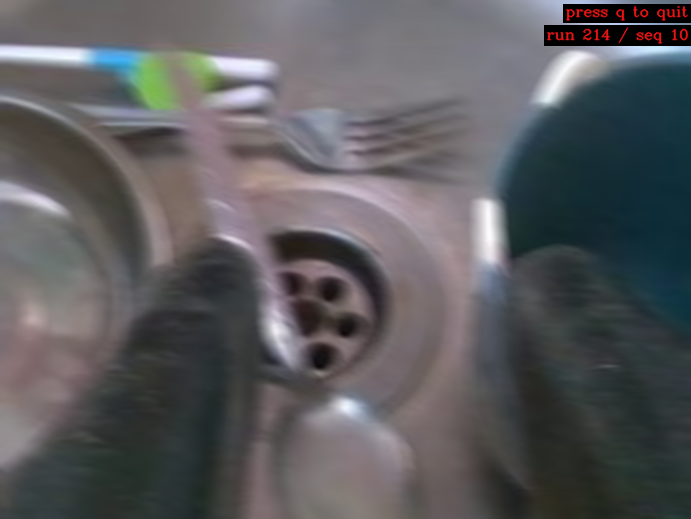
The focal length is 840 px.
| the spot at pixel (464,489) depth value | 223 millimetres. |
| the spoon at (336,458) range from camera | 229 millimetres. |
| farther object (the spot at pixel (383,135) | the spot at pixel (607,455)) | The spot at pixel (383,135). |
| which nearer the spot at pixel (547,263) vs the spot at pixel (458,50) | The spot at pixel (547,263). |
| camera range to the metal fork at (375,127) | 276 millimetres. |
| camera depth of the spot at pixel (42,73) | 286 millimetres. |
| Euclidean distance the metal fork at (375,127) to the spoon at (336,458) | 109 millimetres. |
